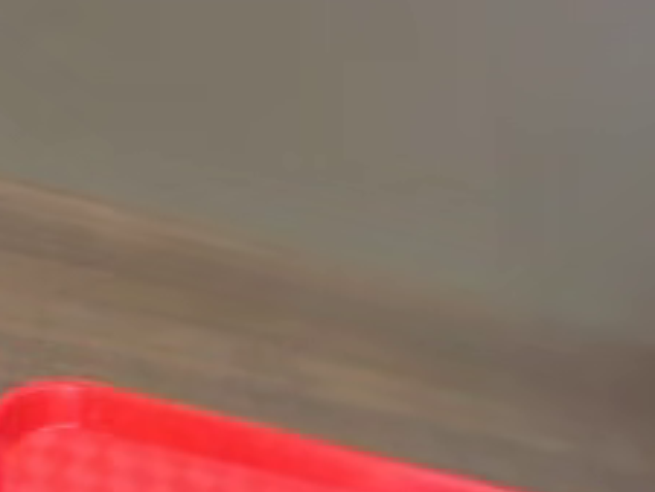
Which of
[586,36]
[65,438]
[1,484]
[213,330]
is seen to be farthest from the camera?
[586,36]

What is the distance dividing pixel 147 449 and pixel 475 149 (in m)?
0.357

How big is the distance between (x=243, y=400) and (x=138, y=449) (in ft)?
0.291

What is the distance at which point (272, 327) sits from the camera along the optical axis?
0.555 meters

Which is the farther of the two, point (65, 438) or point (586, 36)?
point (586, 36)

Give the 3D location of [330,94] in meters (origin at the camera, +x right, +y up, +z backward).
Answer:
(-0.001, 0.096, -0.626)

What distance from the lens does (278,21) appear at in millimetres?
594

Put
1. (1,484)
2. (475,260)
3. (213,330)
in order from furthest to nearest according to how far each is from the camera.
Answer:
1. (475,260)
2. (213,330)
3. (1,484)

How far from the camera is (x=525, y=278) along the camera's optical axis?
73.2 cm

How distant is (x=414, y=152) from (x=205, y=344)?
0.227 meters

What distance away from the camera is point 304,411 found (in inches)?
19.19

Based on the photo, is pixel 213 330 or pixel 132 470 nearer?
pixel 132 470

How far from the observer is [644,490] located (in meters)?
0.566

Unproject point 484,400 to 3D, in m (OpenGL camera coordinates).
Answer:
(0.089, -0.092, -0.587)

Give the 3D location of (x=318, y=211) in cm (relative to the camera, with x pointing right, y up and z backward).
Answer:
(-0.9, 2.3, -66.2)

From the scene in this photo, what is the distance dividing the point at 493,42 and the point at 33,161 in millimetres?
300

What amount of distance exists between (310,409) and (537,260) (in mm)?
290

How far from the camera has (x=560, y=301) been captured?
75.0cm

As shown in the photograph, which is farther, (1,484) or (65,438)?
(65,438)

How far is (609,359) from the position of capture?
72.7 cm

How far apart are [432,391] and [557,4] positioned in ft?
0.838

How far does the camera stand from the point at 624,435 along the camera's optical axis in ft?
2.036

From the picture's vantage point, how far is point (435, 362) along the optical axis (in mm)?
604
